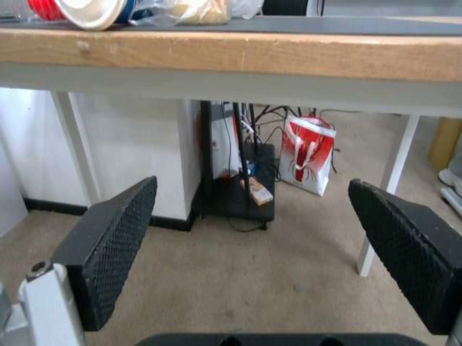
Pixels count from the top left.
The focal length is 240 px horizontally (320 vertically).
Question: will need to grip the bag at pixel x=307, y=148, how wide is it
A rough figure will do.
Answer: The span of the bag at pixel x=307, y=148 from edge to edge is 28 cm.

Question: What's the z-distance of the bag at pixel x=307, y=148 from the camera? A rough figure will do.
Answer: From the viewpoint of this photo, the bag at pixel x=307, y=148 is 131 cm away.

